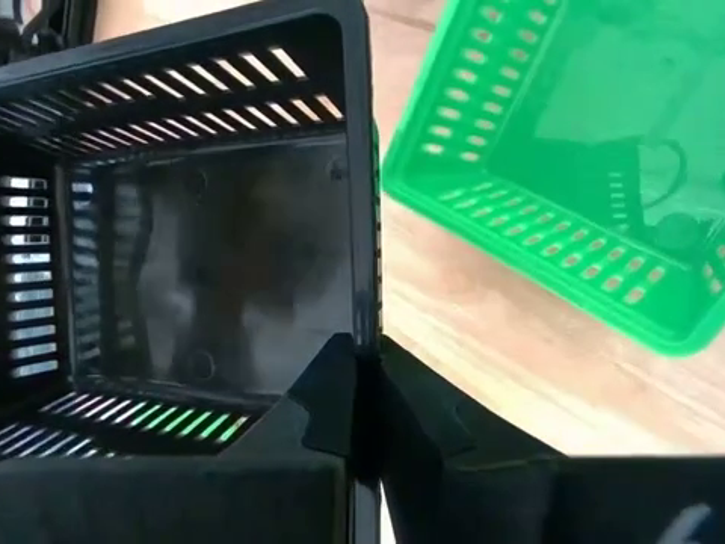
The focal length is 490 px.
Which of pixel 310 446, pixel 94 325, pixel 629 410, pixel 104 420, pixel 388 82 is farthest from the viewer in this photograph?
pixel 388 82

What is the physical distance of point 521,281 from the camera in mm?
225

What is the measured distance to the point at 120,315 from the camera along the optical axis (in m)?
0.179

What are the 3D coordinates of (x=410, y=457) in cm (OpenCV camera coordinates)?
(0.7, 2.8, 7.5)

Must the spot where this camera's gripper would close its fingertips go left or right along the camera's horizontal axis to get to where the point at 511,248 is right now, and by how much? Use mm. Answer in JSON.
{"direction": "right", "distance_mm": 48}

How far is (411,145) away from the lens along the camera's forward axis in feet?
0.616

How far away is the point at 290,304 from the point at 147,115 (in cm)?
7.2

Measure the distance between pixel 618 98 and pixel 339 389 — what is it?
17.6 cm

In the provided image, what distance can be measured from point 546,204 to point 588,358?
67mm

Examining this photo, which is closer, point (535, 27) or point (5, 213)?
point (5, 213)

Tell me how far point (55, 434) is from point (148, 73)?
11.5 cm

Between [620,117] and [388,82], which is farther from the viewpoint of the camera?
[388,82]

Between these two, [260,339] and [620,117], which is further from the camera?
[620,117]

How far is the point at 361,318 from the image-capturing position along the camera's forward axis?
0.306 ft

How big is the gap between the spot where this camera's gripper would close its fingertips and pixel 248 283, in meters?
0.068

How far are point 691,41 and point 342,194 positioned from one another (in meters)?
0.136

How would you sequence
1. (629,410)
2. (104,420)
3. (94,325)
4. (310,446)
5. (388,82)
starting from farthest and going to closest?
(388,82), (629,410), (94,325), (104,420), (310,446)

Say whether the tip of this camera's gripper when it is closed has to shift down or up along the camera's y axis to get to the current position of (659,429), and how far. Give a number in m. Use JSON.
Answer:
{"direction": "down", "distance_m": 0.041}

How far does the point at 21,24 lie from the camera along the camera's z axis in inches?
17.68

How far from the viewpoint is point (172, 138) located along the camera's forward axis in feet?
0.523

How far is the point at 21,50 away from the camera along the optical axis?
430mm

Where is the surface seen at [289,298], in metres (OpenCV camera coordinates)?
(-0.024, 0.009, 0.158)

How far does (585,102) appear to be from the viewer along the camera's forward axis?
20.1 cm

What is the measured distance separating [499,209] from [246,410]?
121 millimetres

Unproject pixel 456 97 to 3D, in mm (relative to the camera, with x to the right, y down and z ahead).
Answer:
(36, -67, 191)

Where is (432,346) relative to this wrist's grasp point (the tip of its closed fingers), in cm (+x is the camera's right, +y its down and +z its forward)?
(3.5, 1.8, 14.5)

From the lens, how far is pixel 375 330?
94 millimetres
